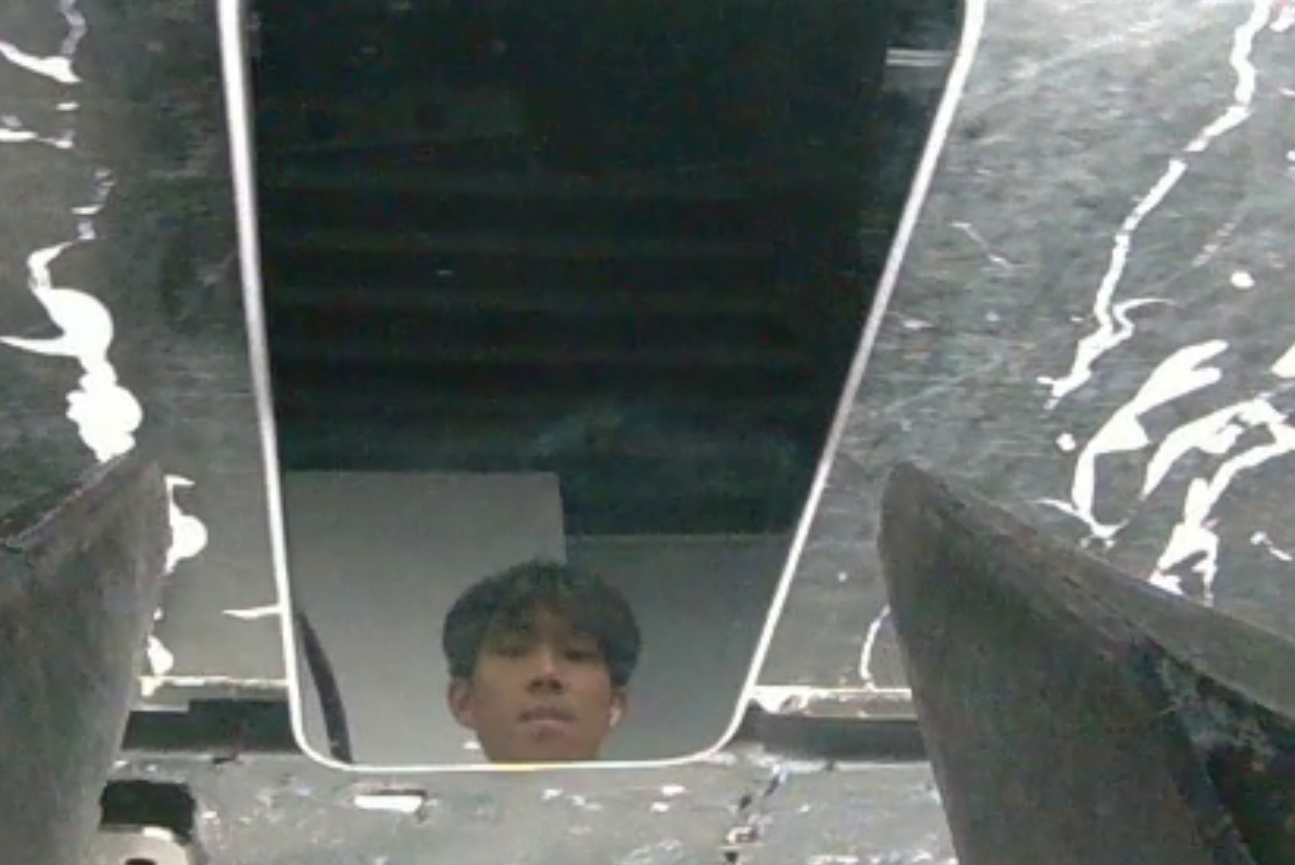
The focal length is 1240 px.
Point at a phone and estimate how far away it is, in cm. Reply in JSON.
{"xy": [592, 130], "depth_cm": 12.4}
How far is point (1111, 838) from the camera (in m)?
0.091
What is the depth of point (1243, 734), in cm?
7.5
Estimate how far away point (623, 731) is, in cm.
20.0
